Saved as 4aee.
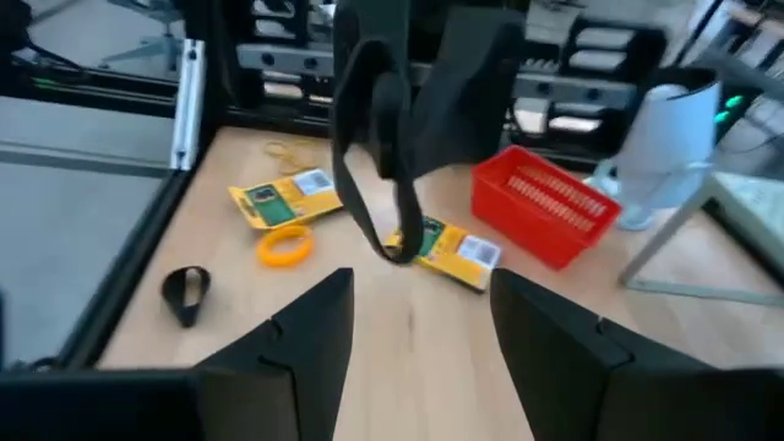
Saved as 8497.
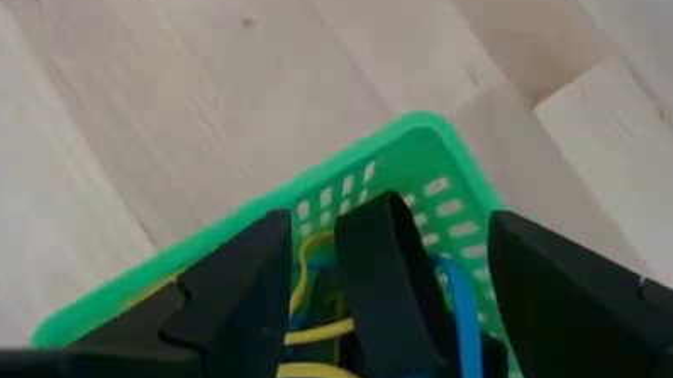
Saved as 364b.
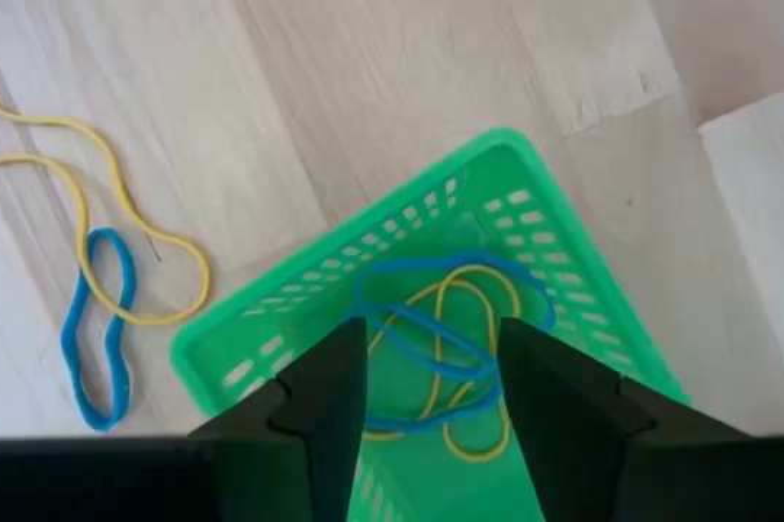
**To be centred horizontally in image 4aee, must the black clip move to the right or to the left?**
right

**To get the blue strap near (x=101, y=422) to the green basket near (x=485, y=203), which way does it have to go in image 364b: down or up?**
up

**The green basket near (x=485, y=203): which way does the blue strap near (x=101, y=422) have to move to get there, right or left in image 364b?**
right

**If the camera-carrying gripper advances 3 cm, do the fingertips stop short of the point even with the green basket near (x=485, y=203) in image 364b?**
yes

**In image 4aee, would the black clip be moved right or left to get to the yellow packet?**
right

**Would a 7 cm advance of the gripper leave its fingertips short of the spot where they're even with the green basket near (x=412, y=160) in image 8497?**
no

